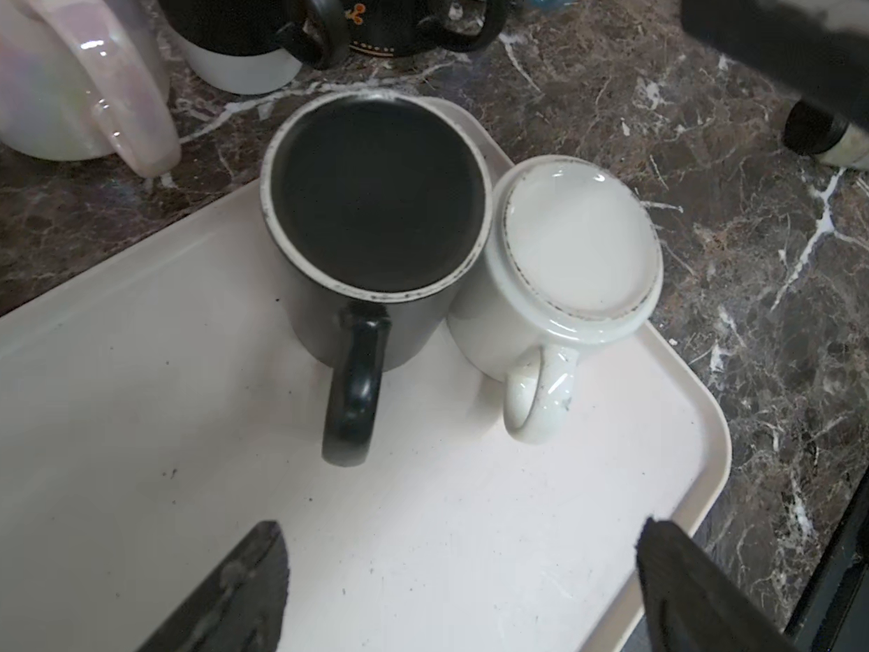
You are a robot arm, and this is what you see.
1. After a horizontal flip of the image, would the handle at (133, 116) sit on the right side of the black mug at (375, 174)?
yes
2. In a mirror-image copy of the picture, is the handle at (133, 116) farther right than the black mug at (375, 174)?
yes
